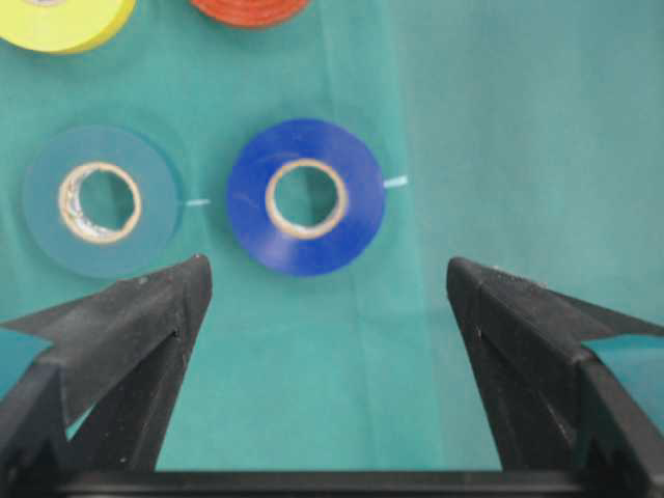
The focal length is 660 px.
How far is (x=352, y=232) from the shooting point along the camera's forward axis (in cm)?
31.9

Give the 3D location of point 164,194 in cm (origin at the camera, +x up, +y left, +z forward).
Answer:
(2.4, 7.4, 31.2)

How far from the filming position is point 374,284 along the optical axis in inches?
13.55

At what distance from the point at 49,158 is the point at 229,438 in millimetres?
170

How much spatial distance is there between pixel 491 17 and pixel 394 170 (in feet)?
0.297

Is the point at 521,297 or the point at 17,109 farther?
the point at 17,109

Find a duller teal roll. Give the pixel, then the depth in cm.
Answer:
(100,200), 32.9 cm

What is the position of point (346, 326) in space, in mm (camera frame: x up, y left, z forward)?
(-43, -13, 347)

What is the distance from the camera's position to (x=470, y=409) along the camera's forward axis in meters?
0.360

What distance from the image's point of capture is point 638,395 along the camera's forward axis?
0.078m

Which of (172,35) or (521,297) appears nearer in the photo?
(521,297)

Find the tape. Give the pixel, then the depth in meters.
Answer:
(306,196), 0.334 meters

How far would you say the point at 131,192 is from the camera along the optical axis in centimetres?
32.8

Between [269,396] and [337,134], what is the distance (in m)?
0.143

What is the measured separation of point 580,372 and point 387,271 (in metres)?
0.258

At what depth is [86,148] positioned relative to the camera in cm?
30.7

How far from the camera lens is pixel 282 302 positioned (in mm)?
343

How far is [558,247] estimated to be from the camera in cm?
35.2

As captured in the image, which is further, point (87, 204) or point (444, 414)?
point (444, 414)
